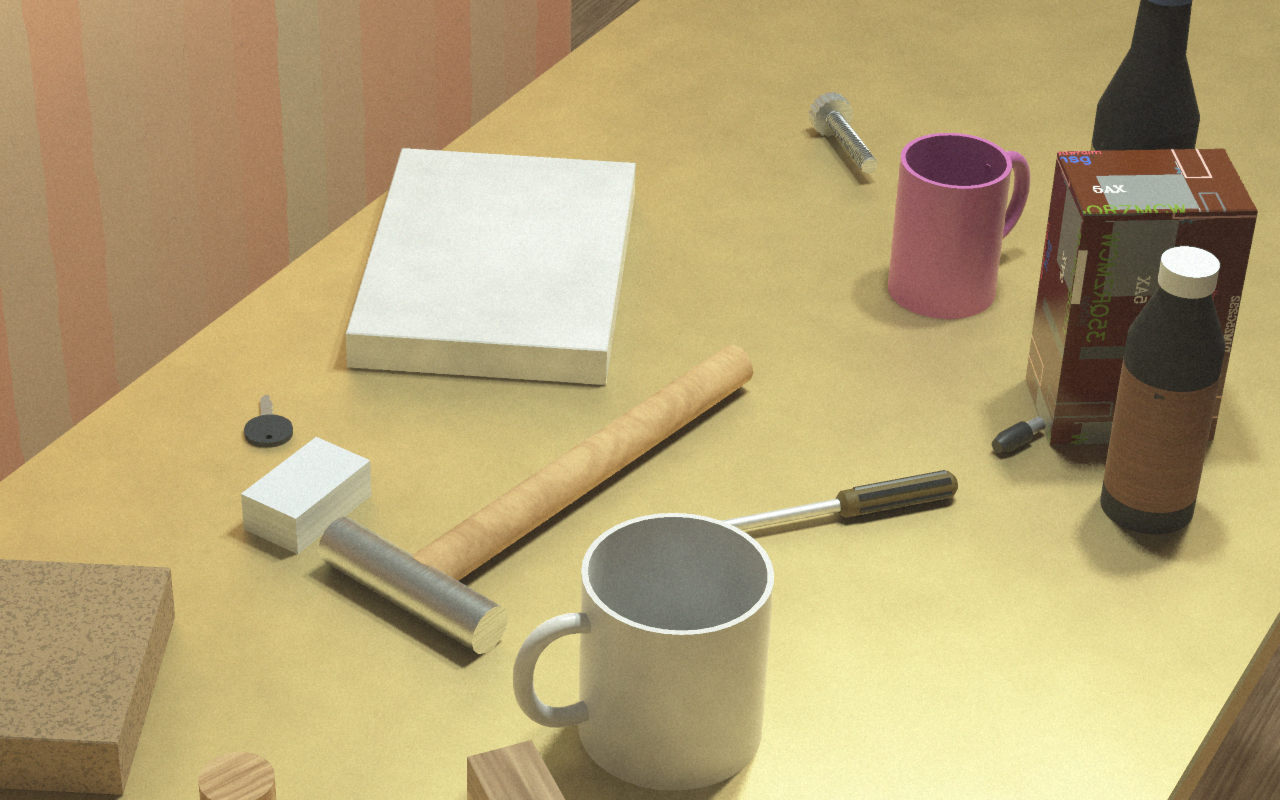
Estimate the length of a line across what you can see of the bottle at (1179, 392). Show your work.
Actual size ≈ 5.1 cm
Edges: (1119, 381), (1215, 399)
Apparent size = √((1215 − 1119)² + (399 − 381)²) = 98 px
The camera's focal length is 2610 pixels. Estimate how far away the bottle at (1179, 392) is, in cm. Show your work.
Distance = focal length × actual size ÷ apparent size = 2610 × 5.1 ÷ 98 = 135.8 cm
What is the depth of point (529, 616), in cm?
135.2
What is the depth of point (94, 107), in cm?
178.0
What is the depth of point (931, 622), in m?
1.357
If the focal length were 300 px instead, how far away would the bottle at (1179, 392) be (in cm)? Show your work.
Distance = focal length × actual size ÷ apparent size = 300 × 5.1 ÷ 98 = 15.6 cm
